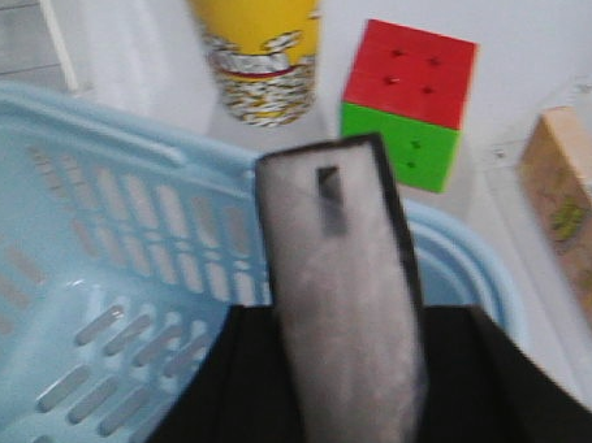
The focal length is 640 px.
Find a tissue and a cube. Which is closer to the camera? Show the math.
Tissue: pixel (341, 315), depth ≈ 9.6 cm
Cube: pixel (405, 101), depth ≈ 45.3 cm
Compare the depths: 9.6 < 45.3
Closer to the camera: tissue
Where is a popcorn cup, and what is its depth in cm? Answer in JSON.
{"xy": [243, 3], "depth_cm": 40.5}
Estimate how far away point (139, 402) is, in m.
0.42
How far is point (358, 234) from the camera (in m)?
0.10
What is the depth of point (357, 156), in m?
0.10
